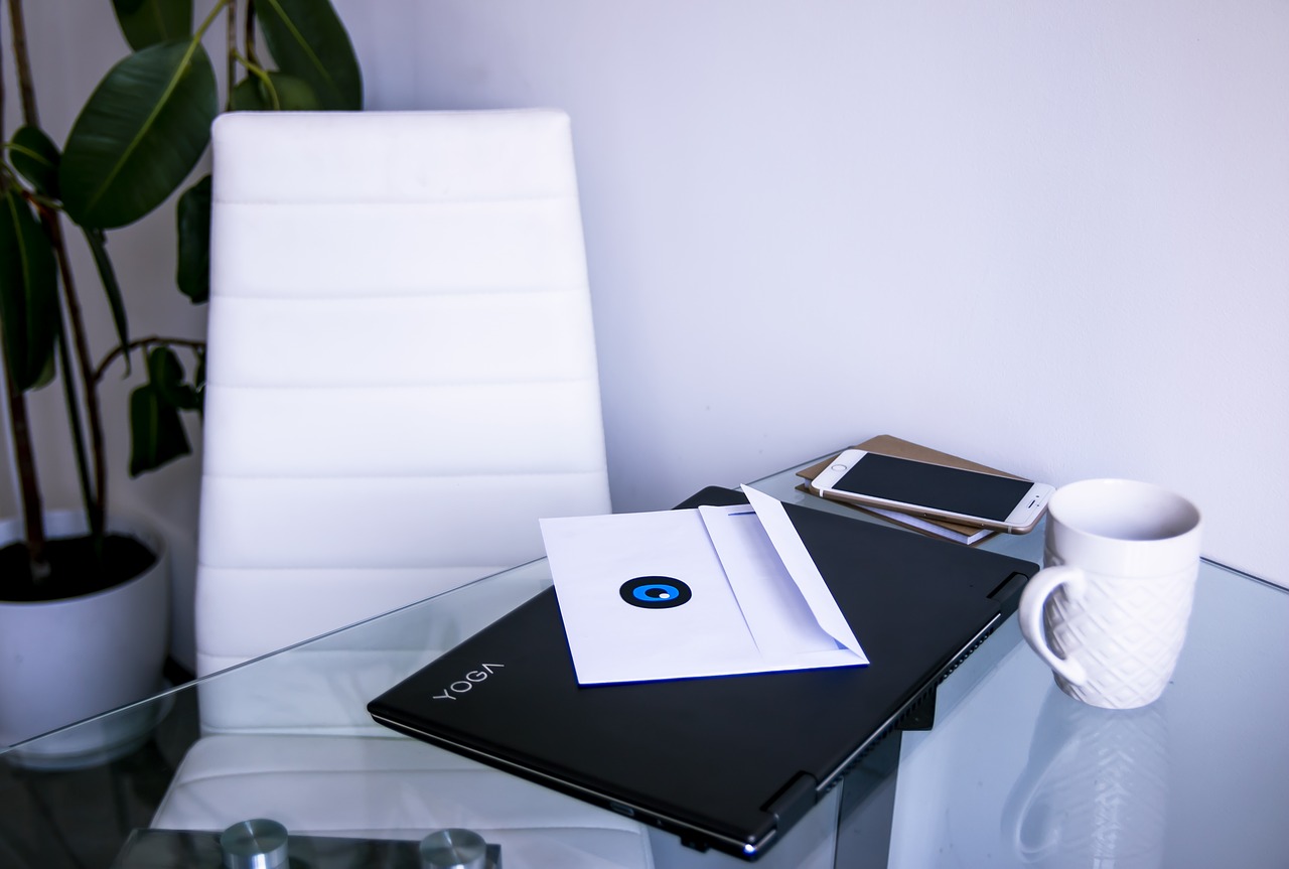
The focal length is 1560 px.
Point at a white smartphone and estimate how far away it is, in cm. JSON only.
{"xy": [935, 491], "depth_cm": 102.9}
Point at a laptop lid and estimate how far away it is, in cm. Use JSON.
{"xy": [718, 720], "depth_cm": 75.0}
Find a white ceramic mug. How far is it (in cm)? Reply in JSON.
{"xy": [1113, 591], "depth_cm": 79.7}
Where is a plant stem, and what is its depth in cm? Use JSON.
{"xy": [87, 389], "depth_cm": 159.8}
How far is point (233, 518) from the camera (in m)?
1.177
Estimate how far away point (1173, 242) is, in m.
0.965
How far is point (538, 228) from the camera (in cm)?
116.6
